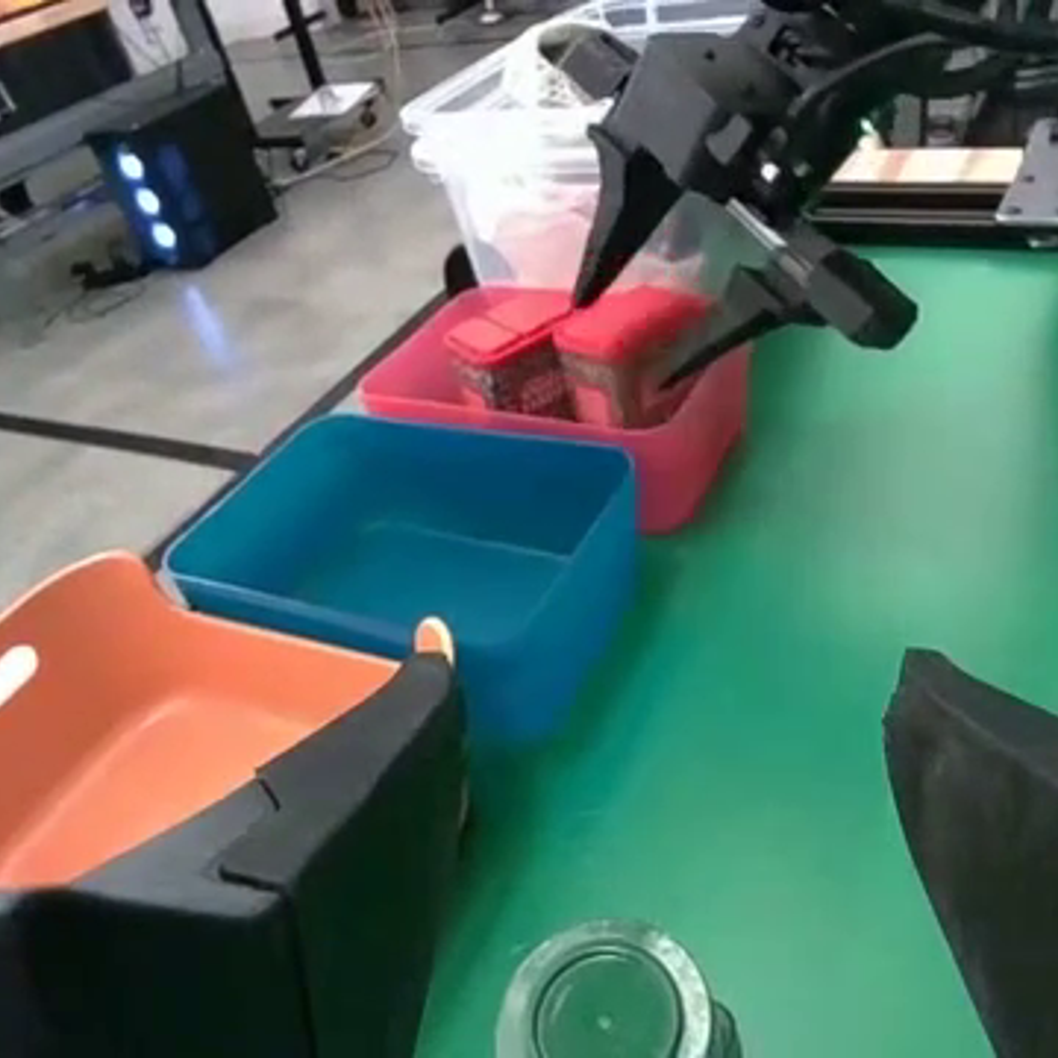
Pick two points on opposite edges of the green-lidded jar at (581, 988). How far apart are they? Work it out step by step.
Real size ≈ 4.3 cm
Endpoints: (509, 988), (706, 988)
Size in the image = 706 − 509 = 197 px
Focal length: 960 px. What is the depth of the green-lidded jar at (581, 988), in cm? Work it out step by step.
Depth = focal length × real size / size in the image = 960 × 4.3 / 197 = 21.0 cm
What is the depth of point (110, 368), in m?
2.984
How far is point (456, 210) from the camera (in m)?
0.561
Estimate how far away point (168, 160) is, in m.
3.338
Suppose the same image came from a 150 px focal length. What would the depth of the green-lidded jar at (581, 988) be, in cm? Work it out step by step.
Depth = focal length × real size / size in the image = 150 × 4.3 / 197 = 3.3 cm
